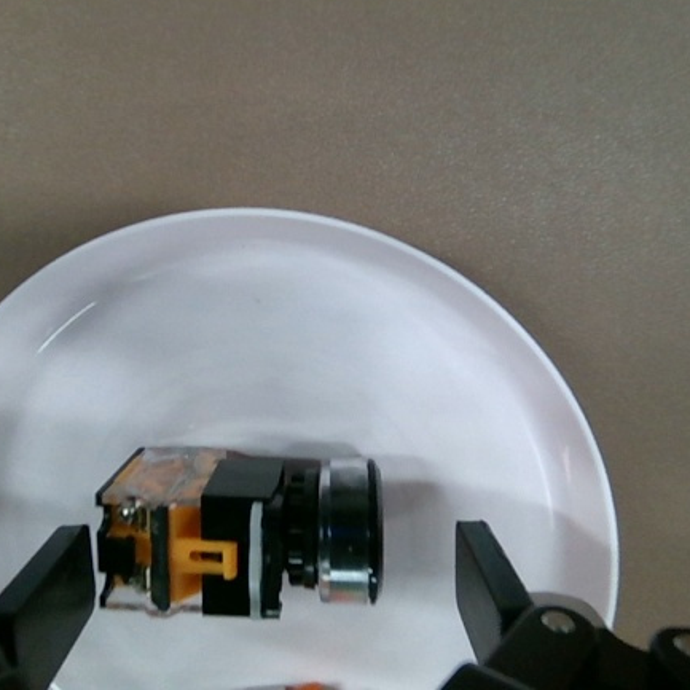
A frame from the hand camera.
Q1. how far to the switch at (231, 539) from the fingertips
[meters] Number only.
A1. 0.031

